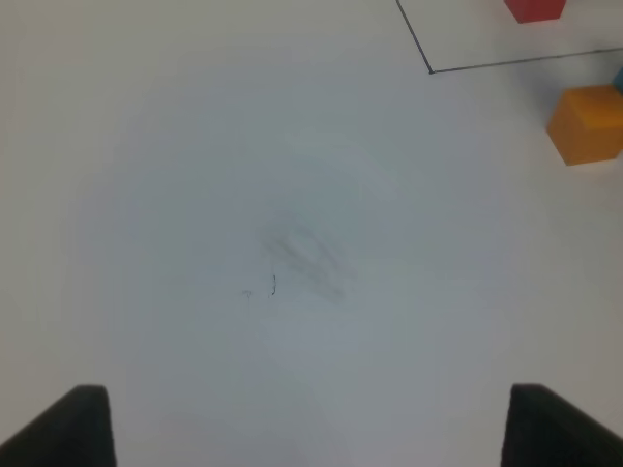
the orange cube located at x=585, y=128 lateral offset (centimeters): right 20
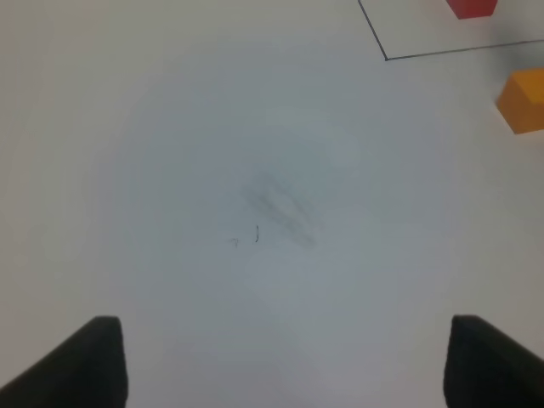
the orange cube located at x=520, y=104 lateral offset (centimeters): right 21
